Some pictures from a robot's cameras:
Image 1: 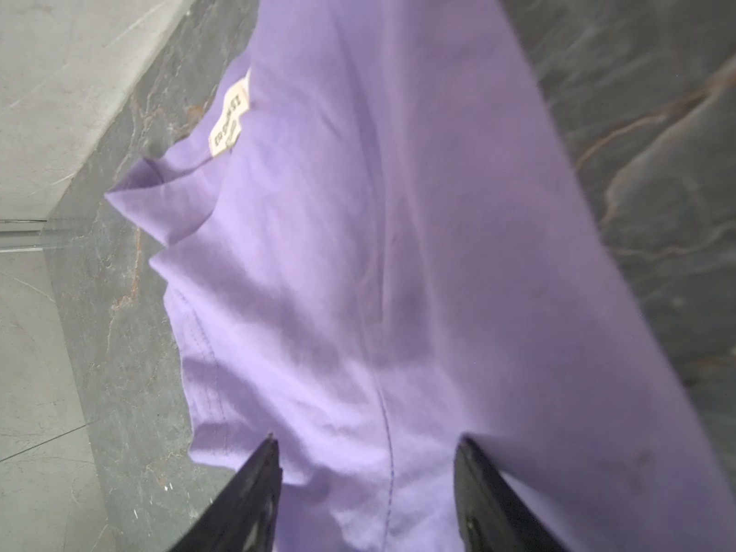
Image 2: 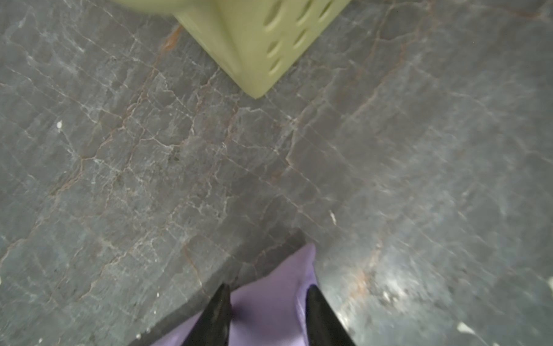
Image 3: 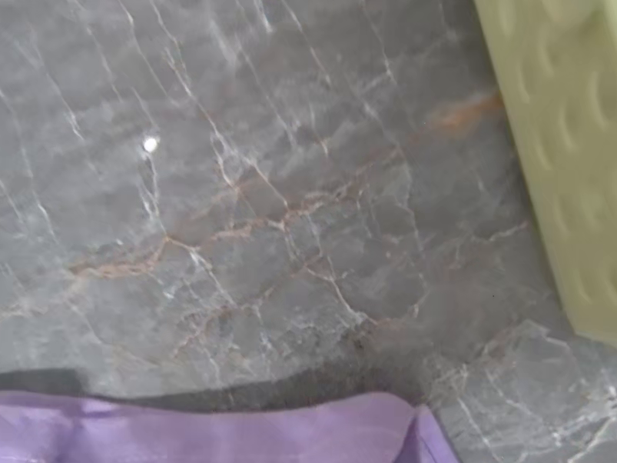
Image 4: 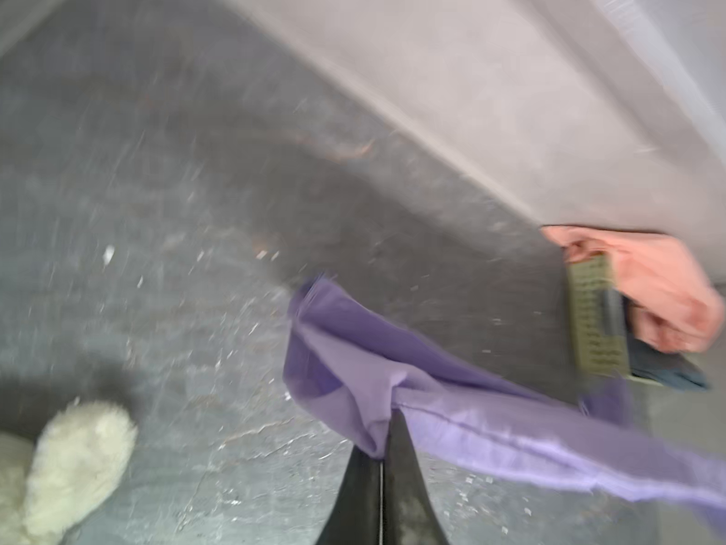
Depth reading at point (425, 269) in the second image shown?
~4.4in
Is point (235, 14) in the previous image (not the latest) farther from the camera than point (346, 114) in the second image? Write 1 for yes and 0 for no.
1
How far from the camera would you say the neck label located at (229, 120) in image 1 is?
~5.1in
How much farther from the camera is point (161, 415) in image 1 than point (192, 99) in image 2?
5.0in
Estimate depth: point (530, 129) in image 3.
~4.9in
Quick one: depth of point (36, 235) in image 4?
~10.9in
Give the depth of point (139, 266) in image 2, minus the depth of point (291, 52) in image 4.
-11.8in
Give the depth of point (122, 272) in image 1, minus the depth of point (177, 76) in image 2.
5.1in
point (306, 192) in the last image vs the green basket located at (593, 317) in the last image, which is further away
the green basket located at (593, 317) in the last image
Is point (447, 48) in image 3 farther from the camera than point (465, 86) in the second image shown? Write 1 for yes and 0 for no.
1
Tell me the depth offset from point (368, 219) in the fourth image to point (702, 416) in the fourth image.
~7.0in
